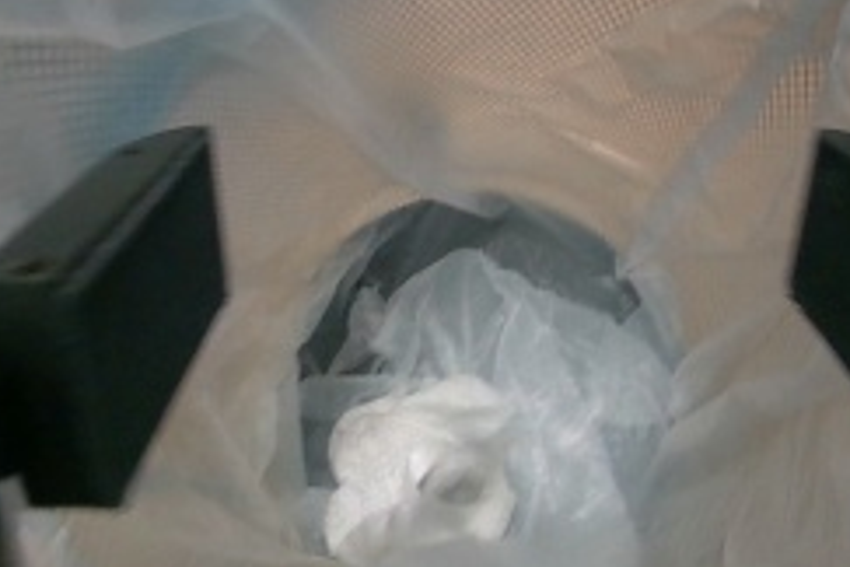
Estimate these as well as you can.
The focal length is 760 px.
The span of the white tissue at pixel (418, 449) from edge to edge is 68 mm.
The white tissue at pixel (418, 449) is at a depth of 305 mm.
